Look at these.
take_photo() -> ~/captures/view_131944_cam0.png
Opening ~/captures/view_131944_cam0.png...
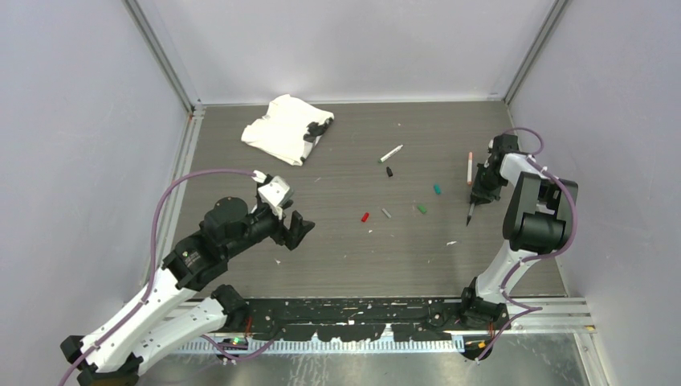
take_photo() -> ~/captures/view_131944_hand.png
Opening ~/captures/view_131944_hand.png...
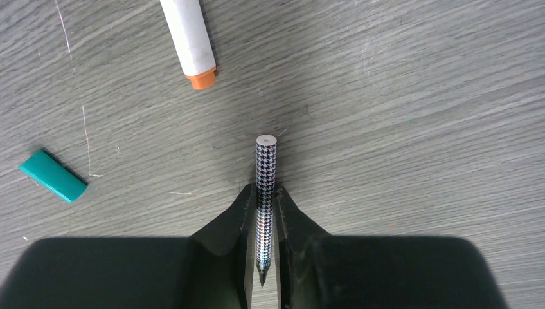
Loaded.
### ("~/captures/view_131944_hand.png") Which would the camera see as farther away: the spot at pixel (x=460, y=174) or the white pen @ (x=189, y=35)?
the spot at pixel (x=460, y=174)

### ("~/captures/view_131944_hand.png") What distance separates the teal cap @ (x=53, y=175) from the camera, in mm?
~144 mm

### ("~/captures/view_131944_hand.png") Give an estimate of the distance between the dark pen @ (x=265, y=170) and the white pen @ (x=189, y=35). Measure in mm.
~66 mm

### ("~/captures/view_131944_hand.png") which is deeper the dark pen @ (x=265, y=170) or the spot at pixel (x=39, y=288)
the dark pen @ (x=265, y=170)

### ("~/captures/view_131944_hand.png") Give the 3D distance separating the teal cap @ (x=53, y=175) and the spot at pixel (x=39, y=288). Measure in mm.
~144 mm

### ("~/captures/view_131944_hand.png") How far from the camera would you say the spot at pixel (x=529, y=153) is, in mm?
~126 mm

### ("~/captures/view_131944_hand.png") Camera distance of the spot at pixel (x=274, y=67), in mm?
~112 mm

